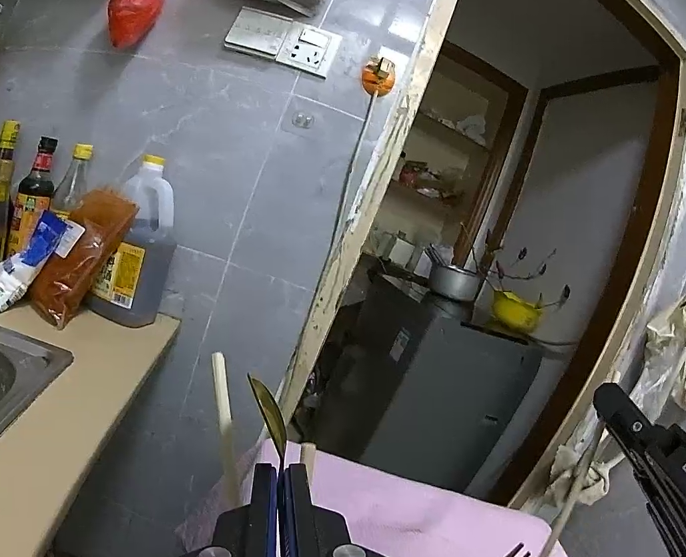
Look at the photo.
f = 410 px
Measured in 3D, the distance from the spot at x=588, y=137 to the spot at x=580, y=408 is 112.6cm.
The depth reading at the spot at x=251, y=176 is 62.6cm.
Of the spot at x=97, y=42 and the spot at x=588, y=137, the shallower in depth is the spot at x=97, y=42.
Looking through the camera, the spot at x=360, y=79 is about 62.3cm away.
